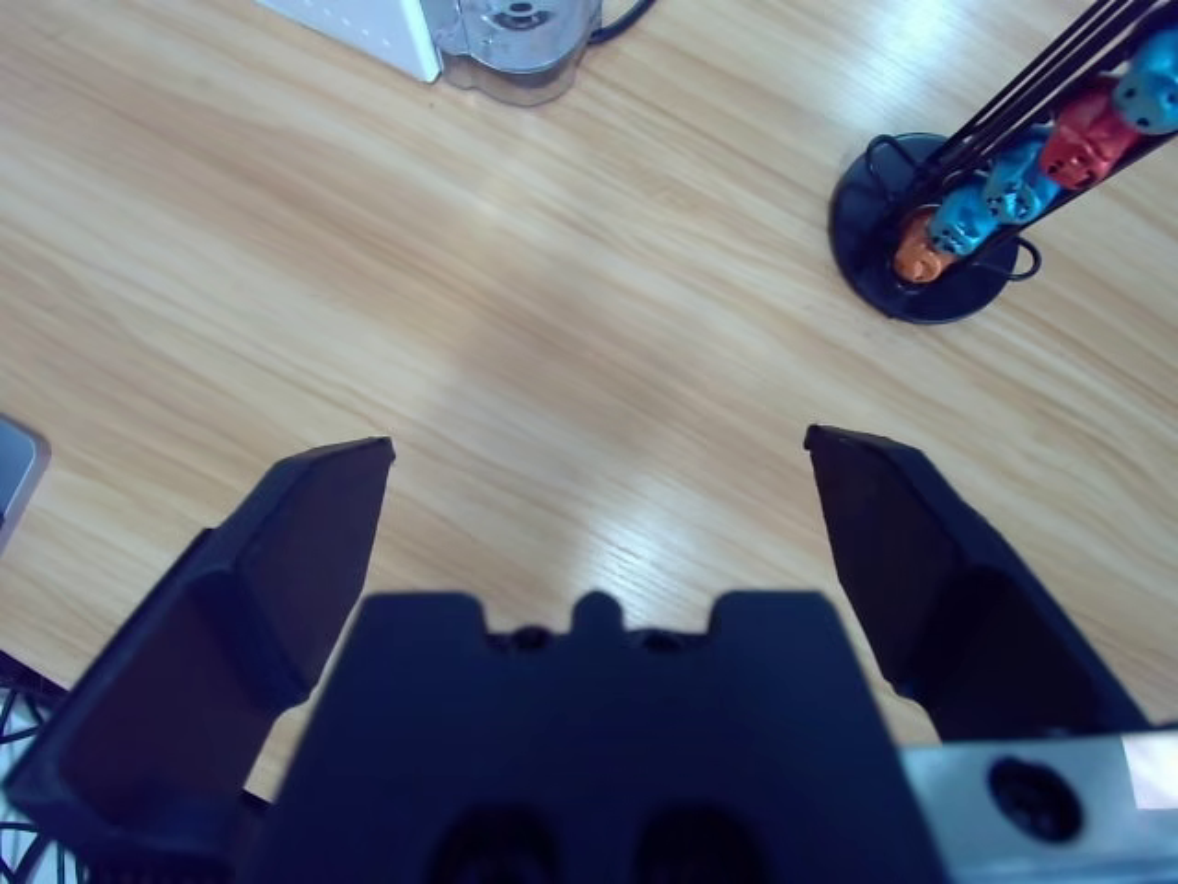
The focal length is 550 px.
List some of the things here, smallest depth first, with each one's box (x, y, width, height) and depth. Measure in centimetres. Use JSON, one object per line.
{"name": "red bear figurine", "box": [1040, 76, 101, 114], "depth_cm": 18.0}
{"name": "clear plastic device", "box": [423, 0, 179, 105], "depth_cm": 27.1}
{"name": "orange bear figurine", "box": [893, 206, 64, 78], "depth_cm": 27.5}
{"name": "black metal capsule holder", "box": [828, 0, 350, 324], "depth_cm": 30.8}

